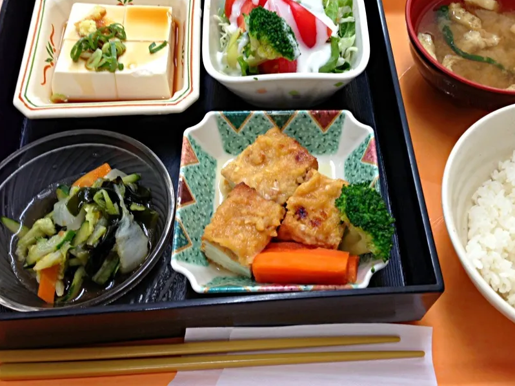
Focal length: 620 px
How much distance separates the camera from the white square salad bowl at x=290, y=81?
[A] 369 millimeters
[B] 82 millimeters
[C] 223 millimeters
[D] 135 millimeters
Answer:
[A]
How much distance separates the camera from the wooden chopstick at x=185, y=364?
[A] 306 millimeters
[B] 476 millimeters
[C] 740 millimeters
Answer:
[A]
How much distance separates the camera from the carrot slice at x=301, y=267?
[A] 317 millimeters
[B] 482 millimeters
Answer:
[A]
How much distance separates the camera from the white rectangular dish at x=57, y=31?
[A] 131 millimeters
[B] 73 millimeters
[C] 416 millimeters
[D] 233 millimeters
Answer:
[C]
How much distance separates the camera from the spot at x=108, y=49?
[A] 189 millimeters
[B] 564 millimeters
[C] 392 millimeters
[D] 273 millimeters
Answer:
[C]
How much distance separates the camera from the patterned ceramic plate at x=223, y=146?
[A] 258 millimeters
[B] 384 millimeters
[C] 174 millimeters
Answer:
[B]
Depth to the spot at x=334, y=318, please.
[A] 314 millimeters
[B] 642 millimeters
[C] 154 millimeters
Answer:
[A]
